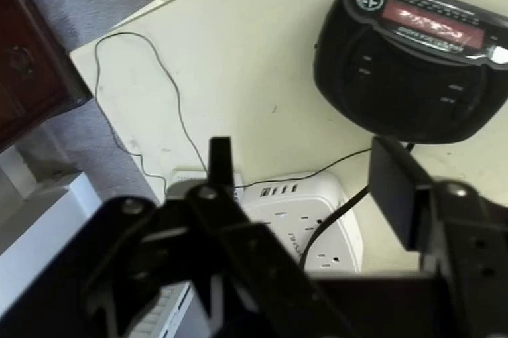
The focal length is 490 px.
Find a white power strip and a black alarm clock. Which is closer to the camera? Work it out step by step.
White power strip: at (291, 204), depth ≈ 44.1 cm
Black alarm clock: at (421, 57), depth ≈ 33.2 cm
Comparison: 33.2 < 44.1
Closer: black alarm clock
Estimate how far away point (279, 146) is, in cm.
46.4
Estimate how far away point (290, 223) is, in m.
0.451
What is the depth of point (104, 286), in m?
0.092
